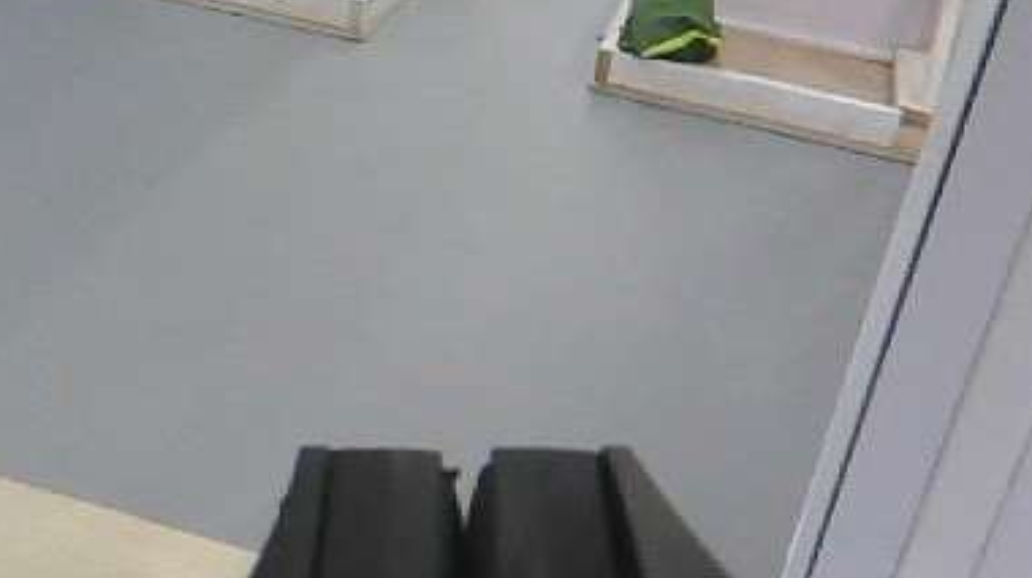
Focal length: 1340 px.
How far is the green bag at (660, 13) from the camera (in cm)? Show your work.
True size ≈ 17.3 cm
Opposite edges: (631, 13), (712, 13)
Size in pixels = 712 - 631 = 81 px
Depth = focal length · true size / size in pixels = 1340 · 17.3 / 81 = 286.2 cm
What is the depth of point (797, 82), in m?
3.00
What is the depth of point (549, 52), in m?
3.01
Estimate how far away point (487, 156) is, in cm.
251.8
